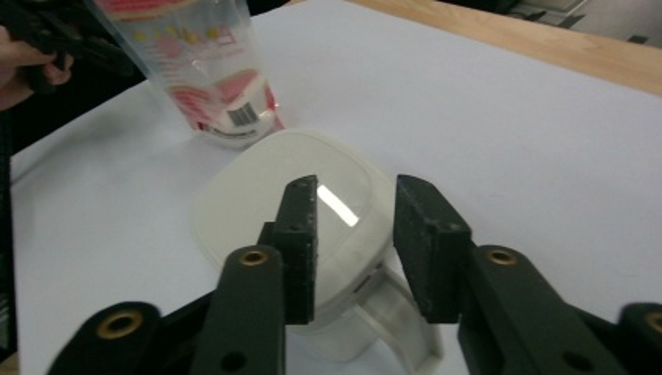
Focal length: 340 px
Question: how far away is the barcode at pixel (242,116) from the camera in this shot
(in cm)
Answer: Roughly 30.7 cm from the viewpoint.

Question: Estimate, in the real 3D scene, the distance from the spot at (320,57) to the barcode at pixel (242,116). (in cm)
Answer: roughly 16.6 cm

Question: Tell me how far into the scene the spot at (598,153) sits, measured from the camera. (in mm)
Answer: Depth: 244 mm.

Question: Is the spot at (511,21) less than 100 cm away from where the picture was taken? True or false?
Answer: true

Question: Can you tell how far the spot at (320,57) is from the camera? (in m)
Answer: 0.423 m, roughly.

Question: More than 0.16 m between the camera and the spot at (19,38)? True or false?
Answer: true

